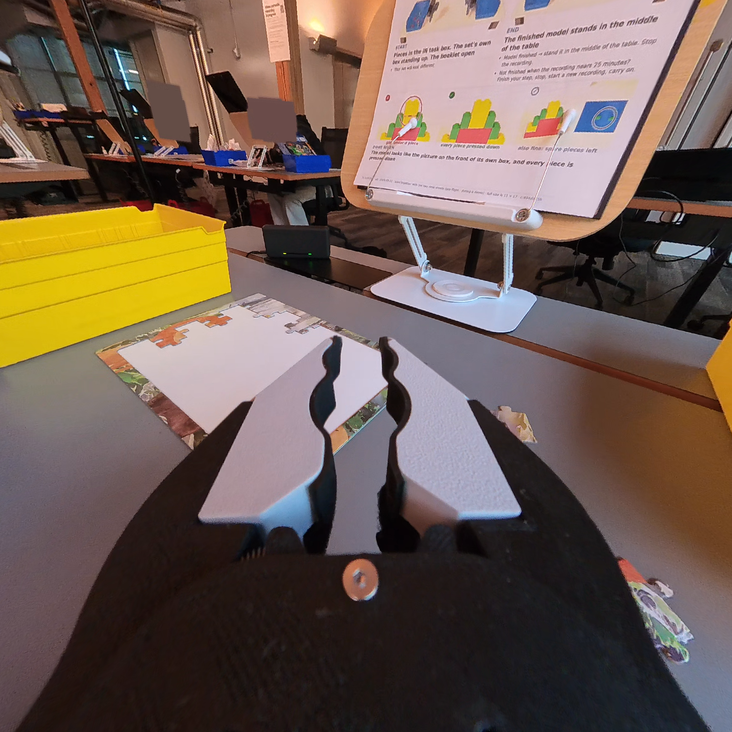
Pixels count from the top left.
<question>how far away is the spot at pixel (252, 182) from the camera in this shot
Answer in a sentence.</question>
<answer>Along the camera's viewing axis, the spot at pixel (252, 182) is 241.5 centimetres out.</answer>
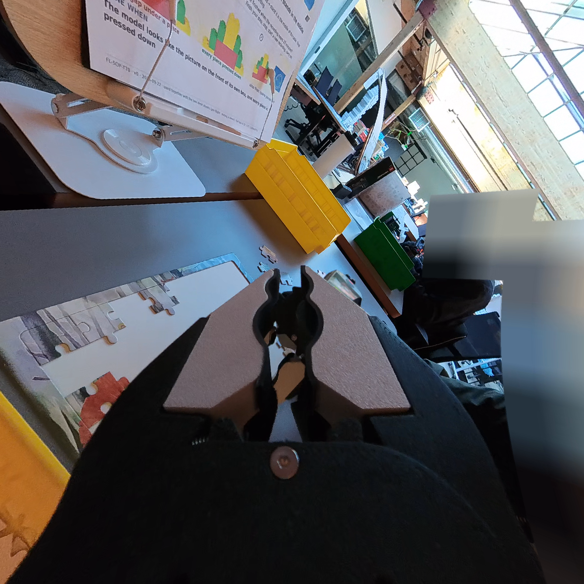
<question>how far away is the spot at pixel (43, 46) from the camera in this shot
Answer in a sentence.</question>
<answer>Along the camera's viewing axis, the spot at pixel (43, 46) is 16.9 centimetres out.</answer>
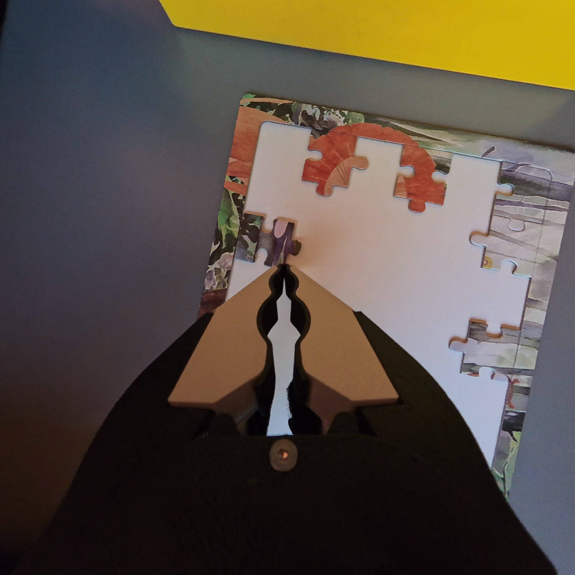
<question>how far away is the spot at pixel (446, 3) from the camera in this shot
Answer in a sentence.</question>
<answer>Along the camera's viewing axis, the spot at pixel (446, 3) is 11.9 centimetres out.</answer>
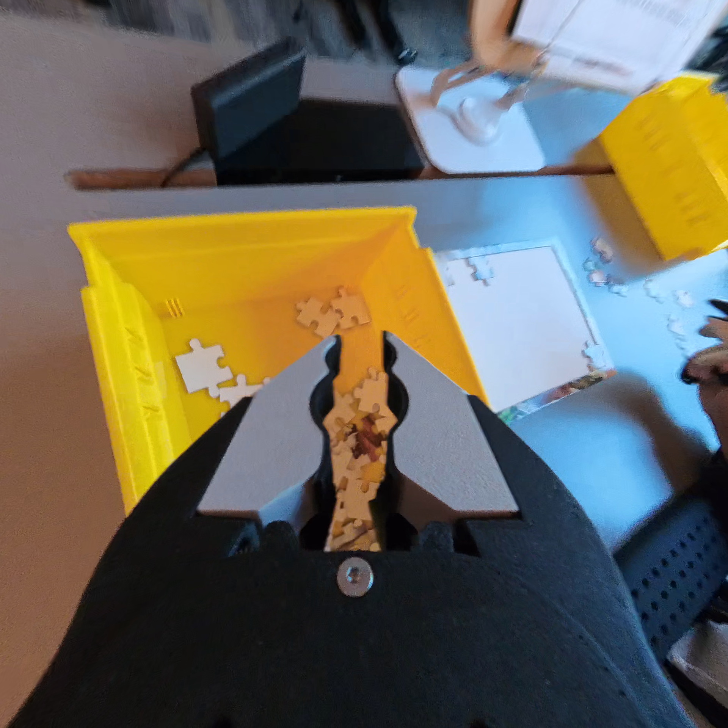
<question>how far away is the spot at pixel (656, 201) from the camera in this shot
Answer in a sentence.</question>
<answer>Along the camera's viewing axis, the spot at pixel (656, 201) is 52.9 centimetres out.</answer>
